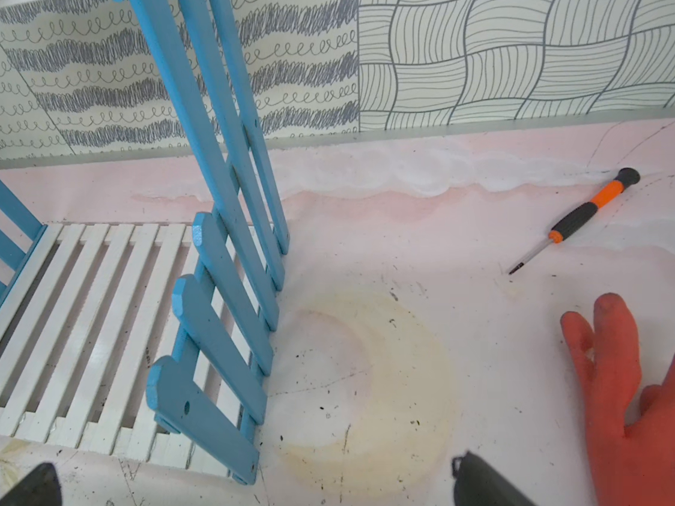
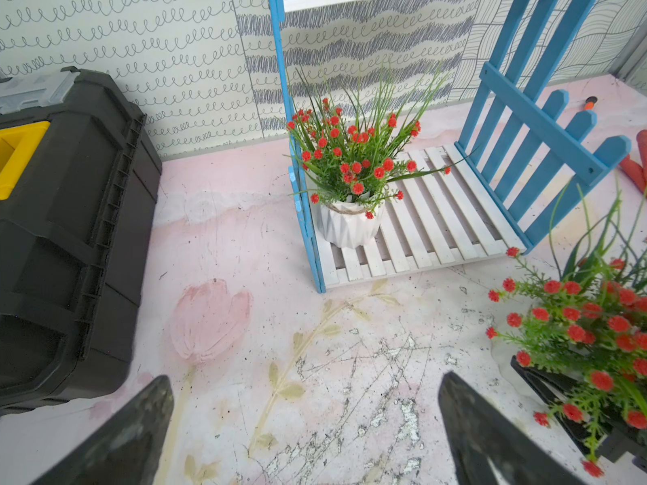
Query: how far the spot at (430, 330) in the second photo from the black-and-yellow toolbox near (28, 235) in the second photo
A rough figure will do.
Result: About 420 mm.
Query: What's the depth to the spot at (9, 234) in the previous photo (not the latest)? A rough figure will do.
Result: 424 mm or so.
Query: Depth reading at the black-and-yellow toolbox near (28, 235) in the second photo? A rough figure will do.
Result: Depth: 226 mm.
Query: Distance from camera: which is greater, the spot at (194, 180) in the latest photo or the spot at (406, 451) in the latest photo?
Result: The spot at (194, 180) in the latest photo is further.
